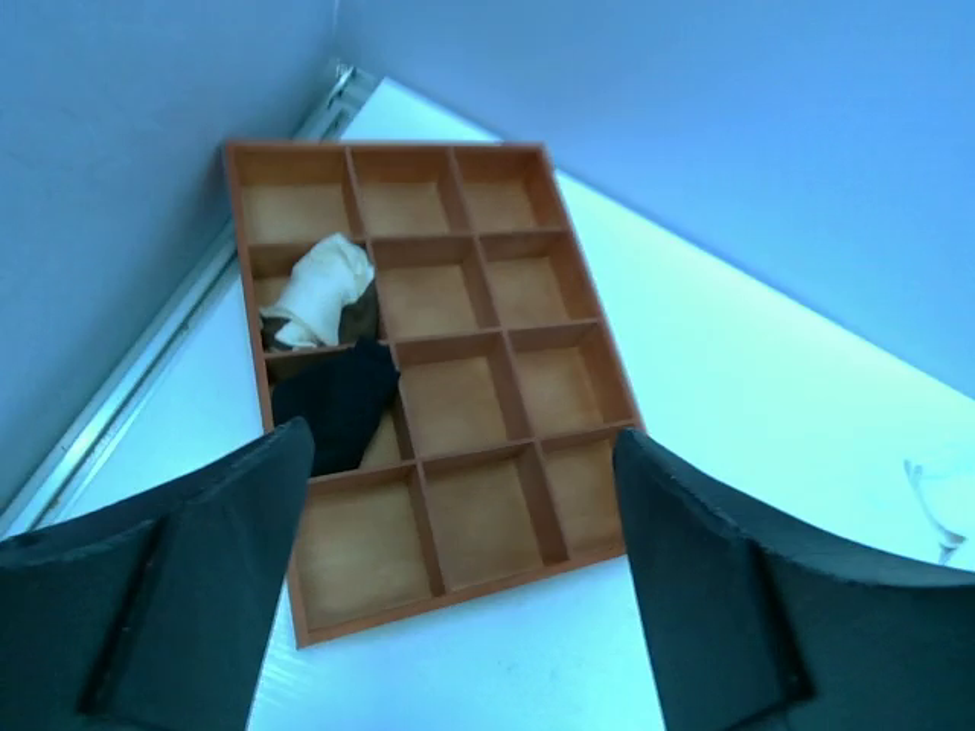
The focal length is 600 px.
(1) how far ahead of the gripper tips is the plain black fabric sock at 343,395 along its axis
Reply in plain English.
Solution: It's 14.1 cm.
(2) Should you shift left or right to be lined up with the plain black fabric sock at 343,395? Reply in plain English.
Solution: Left.
